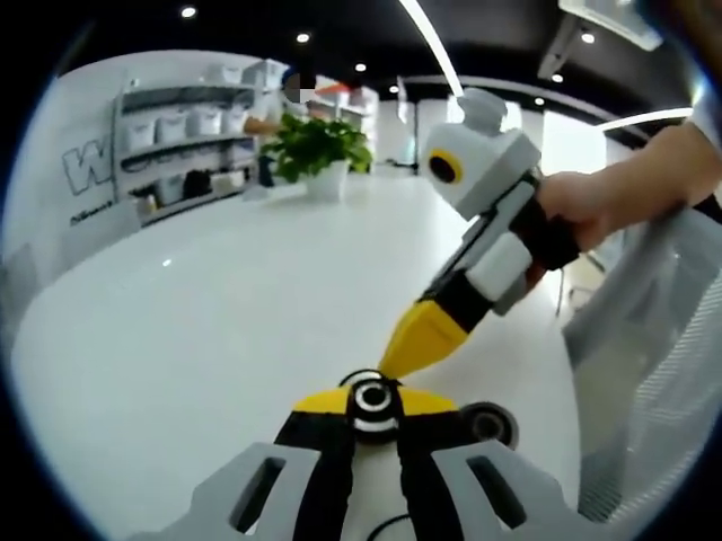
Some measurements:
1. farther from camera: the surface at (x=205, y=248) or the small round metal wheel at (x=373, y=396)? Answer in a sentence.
Of the pair the surface at (x=205, y=248) and the small round metal wheel at (x=373, y=396), the one farther out is the surface at (x=205, y=248).
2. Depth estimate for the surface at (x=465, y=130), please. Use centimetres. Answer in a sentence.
The surface at (x=465, y=130) is at a depth of 12.0 centimetres.
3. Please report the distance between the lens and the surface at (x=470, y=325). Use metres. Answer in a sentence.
The camera sees the surface at (x=470, y=325) at a depth of 0.106 metres.
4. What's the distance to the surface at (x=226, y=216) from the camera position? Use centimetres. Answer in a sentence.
From the lens, the surface at (x=226, y=216) is about 60.5 centimetres away.
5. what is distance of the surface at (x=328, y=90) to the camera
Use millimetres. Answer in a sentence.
The distance between the lens and the surface at (x=328, y=90) is 2903 millimetres.
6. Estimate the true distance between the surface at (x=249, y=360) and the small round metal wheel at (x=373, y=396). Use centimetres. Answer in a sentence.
Going straight from the surface at (x=249, y=360) to the small round metal wheel at (x=373, y=396) covers 10.3 centimetres.
